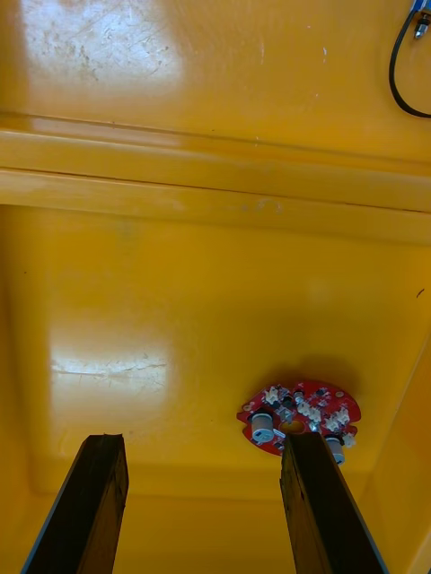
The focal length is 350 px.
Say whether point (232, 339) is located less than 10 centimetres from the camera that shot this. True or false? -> False
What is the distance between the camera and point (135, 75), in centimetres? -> 18.9 centimetres
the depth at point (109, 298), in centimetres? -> 23.9 centimetres
